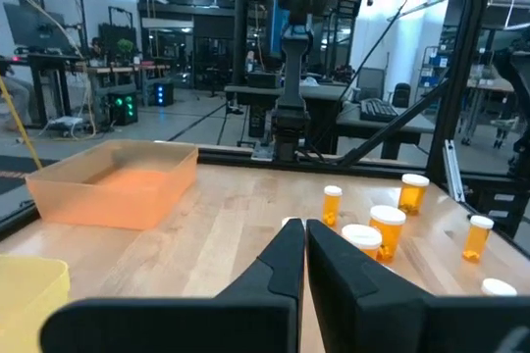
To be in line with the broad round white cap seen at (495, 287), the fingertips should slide 7.5 in right.
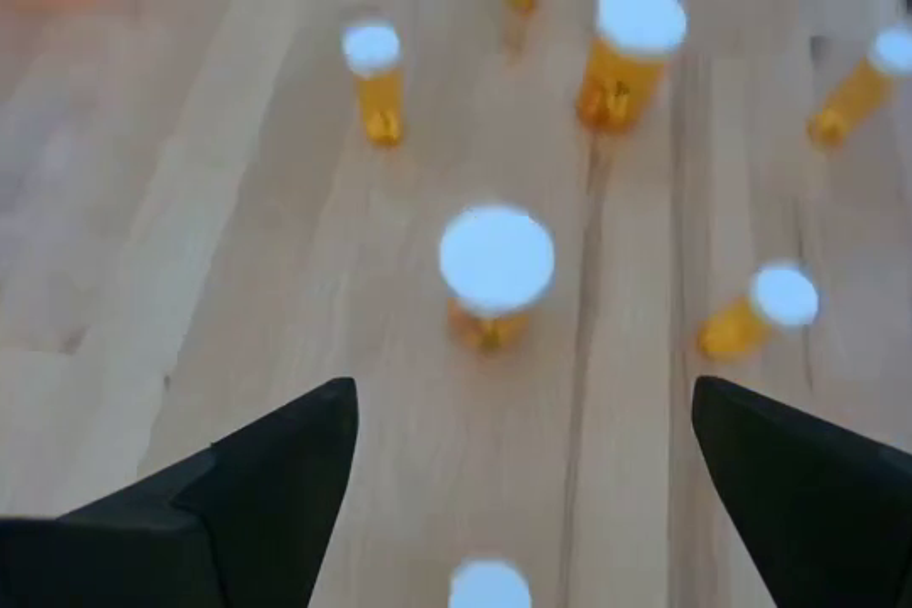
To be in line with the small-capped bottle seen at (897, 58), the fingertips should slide 7.9 in right.
